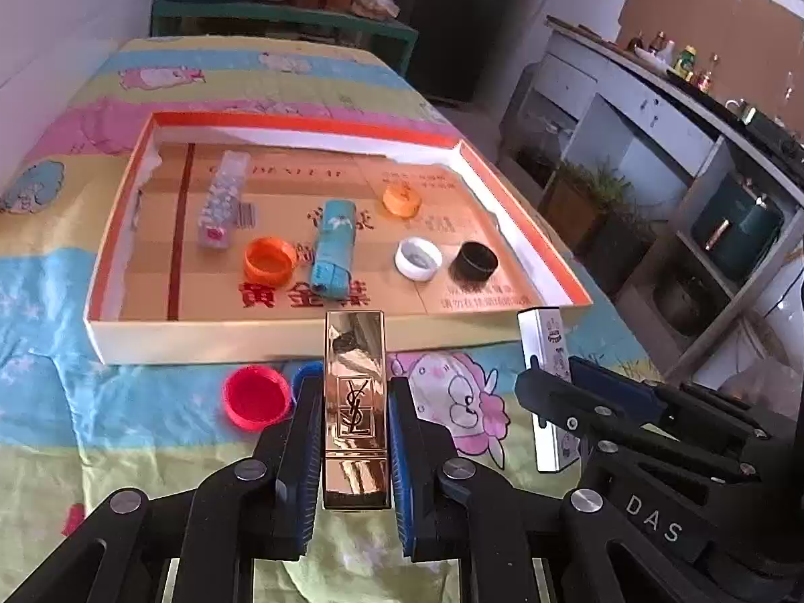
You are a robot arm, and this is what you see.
Question: From the camera's view, to catch the blue tube before it topples sideways into the black cap @ (x=474, y=262), put the support on its left or right side?
Answer: right

Question: After a left-right flip of the picture, where would the white cap @ (x=418, y=259) sit relative to the red cap @ (x=256, y=397): right or left?
Answer: left

Question: In a horizontally flipped, selfie-style version of this photo, is the cardboard tray @ (x=206, y=342) on the right or left?
Answer: right

Question: For someone standing across from the camera and looking straight back at it, is the black cap @ (x=474, y=262) to the right or left of the blue tube?
Answer: left

Question: If the black cap @ (x=474, y=262) and the red cap @ (x=256, y=397) were towed in a line straight toward the camera, would the black cap @ (x=474, y=262) be in front?
Answer: no

